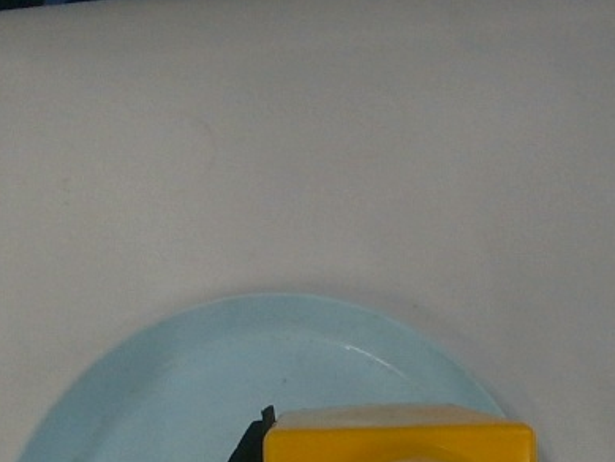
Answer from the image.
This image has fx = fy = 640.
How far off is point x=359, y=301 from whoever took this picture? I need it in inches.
Around 10.4 inches

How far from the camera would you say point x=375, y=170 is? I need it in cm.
Around 30.8 centimeters

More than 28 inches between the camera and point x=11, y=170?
No

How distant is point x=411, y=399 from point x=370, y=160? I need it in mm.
Around 124 millimeters

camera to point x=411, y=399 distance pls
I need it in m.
Around 0.234 meters

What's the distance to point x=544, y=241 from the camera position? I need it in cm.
Around 28.3 centimeters

